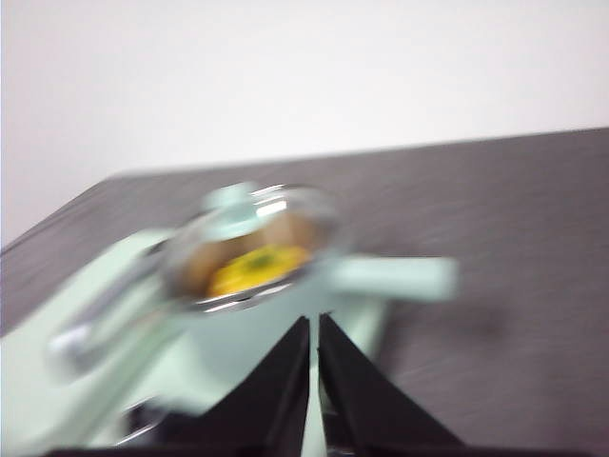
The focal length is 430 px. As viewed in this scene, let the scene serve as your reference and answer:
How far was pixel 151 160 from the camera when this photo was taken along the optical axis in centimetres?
101.1

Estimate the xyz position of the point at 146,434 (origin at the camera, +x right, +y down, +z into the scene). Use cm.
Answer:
(-11.6, 14.6, 30.2)

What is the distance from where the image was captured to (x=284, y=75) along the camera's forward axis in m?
0.78

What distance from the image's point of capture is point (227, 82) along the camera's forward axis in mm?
828

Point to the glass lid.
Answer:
(285, 205)

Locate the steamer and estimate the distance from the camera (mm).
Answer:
[239, 344], 311 mm

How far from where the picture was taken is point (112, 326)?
14.56 inches

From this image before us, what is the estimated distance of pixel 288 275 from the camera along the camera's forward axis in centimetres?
29.8

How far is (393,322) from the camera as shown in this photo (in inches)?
16.85

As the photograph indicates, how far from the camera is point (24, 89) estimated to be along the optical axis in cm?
103.5

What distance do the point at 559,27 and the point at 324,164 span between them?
0.41 m

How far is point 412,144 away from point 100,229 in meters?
0.60

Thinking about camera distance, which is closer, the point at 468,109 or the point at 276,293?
the point at 276,293

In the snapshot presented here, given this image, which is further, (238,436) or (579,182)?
(579,182)

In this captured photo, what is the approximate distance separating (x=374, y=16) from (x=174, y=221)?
0.47 metres

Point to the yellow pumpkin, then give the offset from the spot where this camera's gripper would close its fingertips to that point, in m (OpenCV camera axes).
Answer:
(257, 266), offset (-0.050, 0.005, 0.259)

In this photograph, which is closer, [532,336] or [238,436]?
[238,436]

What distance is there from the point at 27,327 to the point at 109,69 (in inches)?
26.07

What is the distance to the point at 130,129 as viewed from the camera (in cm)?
98.2

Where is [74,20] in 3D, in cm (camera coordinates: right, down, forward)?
(-48.4, -42.2, 87.6)
